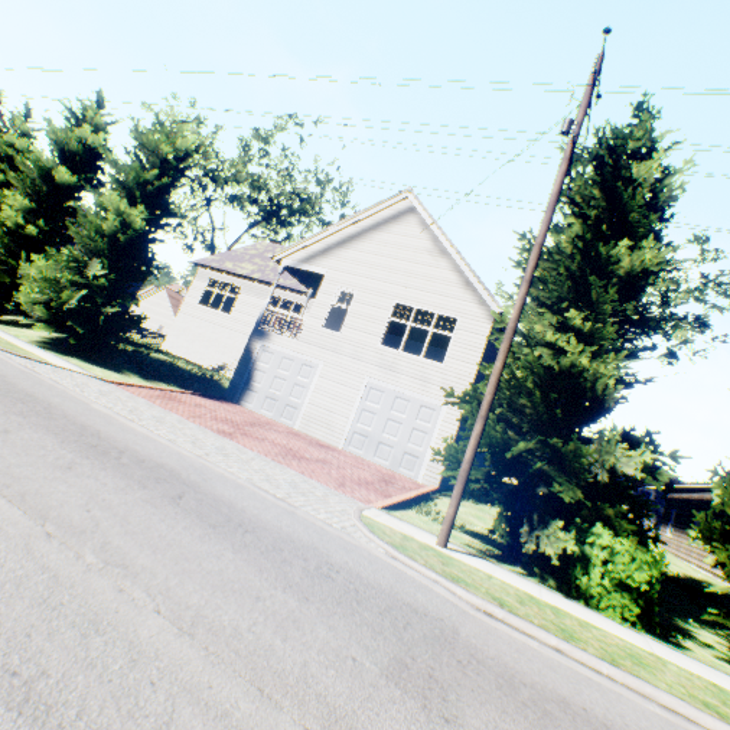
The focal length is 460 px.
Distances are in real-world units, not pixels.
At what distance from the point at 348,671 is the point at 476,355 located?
567 inches

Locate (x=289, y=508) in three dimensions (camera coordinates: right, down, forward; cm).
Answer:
(-127, 239, 803)

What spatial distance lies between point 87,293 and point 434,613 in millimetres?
17405

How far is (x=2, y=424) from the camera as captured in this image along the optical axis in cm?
647

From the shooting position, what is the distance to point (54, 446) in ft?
21.0

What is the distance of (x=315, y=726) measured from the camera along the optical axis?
303 cm

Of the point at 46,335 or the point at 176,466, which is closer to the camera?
the point at 176,466

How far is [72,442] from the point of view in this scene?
6.95 m

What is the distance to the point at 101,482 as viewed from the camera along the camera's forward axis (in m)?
5.76

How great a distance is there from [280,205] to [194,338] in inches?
761

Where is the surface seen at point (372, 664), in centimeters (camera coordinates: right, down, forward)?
(7, 248, 406)

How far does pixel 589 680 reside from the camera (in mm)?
5722

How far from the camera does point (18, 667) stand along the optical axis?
2575 mm

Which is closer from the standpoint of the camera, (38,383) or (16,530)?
(16,530)

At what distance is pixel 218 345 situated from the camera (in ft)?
91.7

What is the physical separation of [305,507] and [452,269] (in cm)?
1268

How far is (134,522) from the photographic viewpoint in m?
4.97

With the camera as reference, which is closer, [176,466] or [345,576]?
[345,576]

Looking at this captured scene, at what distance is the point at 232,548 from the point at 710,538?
10106 mm

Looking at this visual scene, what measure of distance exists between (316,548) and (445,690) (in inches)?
107

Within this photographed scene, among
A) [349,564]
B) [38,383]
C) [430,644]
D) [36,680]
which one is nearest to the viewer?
[36,680]

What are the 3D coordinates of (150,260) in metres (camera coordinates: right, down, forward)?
(-9.26, -4.59, 19.72)

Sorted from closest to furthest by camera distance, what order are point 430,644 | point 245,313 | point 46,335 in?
point 430,644 → point 46,335 → point 245,313
